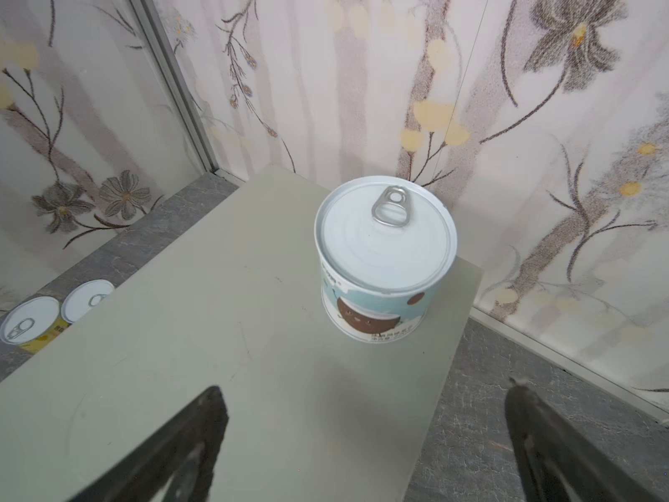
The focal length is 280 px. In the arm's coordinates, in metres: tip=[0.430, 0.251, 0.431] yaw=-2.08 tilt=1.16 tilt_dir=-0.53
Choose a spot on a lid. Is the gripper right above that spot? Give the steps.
Lid: pixel (386, 234)
Spot straight below the gripper: (355, 436)
Offset right in the picture ≈ 0.014 m
Offset up in the picture ≈ 0.078 m
Picture right, in the arm's axes = (cos(yaw), sin(yaw)) = (cos(-2.08), sin(-2.08)) = (-0.487, -0.873)
Picture up, in the arm's axes = (-sin(yaw), cos(yaw)) = (0.873, -0.487)
Move = offset right × picture right + offset up × picture up = 0.014 × (-0.487, -0.873) + 0.078 × (0.873, -0.487) = (0.061, -0.050) m
New position = tip + move = (0.430, 0.251) + (0.061, -0.050) = (0.491, 0.201) m
Distance to move = √(0.061² + (-0.050)²) = 0.079 m
Lined up (within 0.02 m)? 0.079 ≥ 0.02, so no
